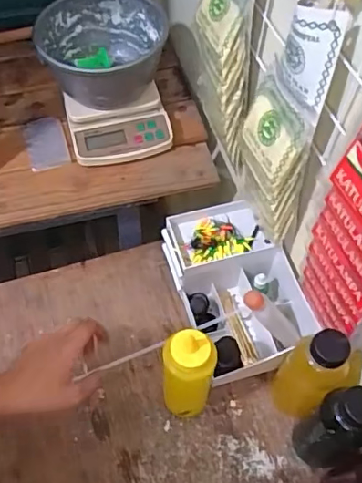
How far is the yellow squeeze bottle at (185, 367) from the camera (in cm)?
62.7
